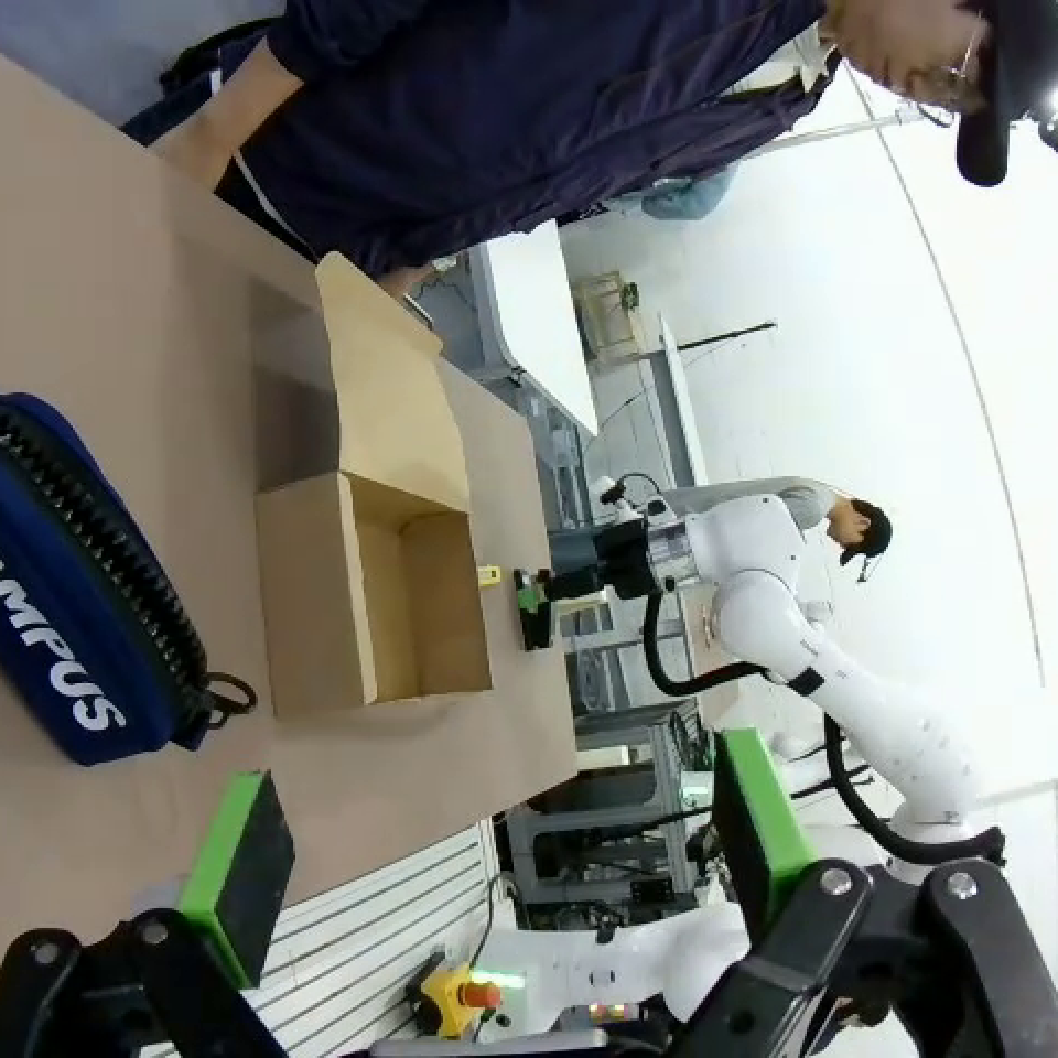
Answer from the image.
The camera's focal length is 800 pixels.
the box long side: 41.1cm.
farther of the box and the navy pouch: The box.
